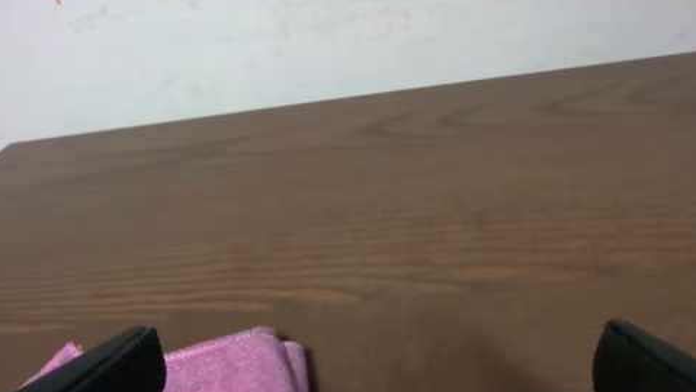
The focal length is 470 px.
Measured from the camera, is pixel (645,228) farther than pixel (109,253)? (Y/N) N
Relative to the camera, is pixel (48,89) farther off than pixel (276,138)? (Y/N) Y
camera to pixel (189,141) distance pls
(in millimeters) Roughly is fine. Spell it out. Five hundred ninety-two millimetres
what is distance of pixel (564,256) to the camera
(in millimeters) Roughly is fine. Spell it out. Three hundred twenty-six millimetres
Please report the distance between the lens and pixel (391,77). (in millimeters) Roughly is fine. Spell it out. Six hundred thirty-four millimetres
